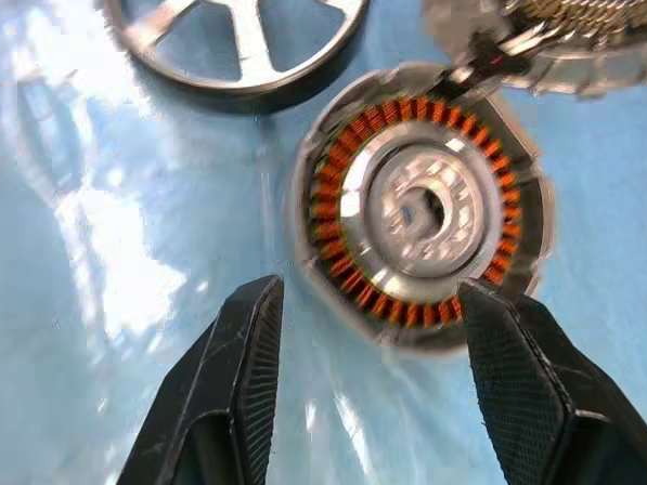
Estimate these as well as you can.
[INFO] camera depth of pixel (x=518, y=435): 0.07 m
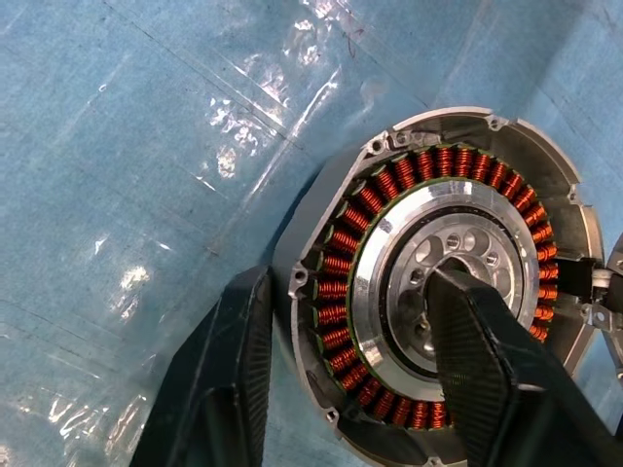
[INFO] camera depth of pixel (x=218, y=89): 0.10 m
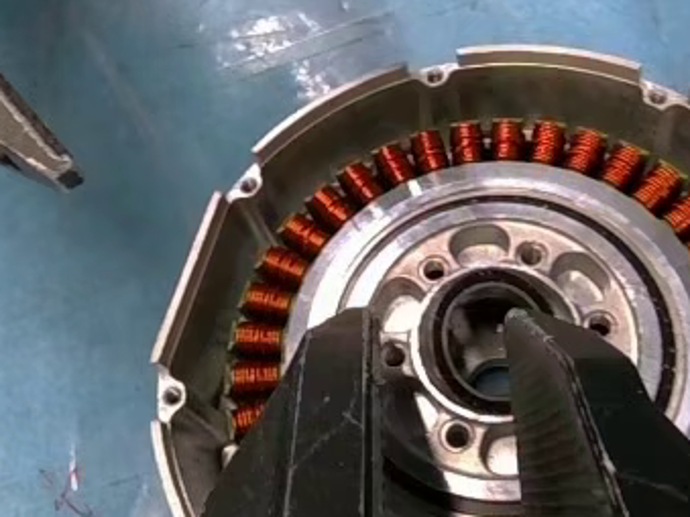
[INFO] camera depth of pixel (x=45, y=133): 0.10 m
